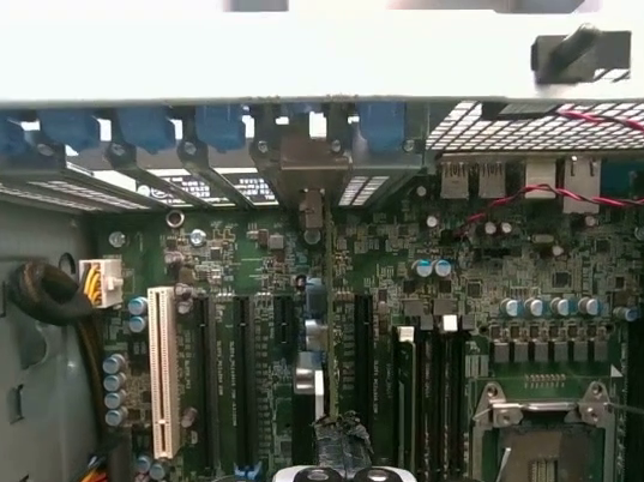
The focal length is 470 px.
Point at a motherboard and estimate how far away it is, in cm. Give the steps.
Pixel: (458, 347)
Endpoints: (104, 332), (627, 356)
Span in the image = √((627 - 104)² + (356 - 332)²) = 524 px
Physical span ≈ 27.4 cm
Distance from the camera = focal length × physical span / span in the image = 470 × 27.4 / 524 = 24.6 cm
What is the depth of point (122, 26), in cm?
9.1
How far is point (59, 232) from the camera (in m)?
0.220
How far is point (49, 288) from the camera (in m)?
0.194
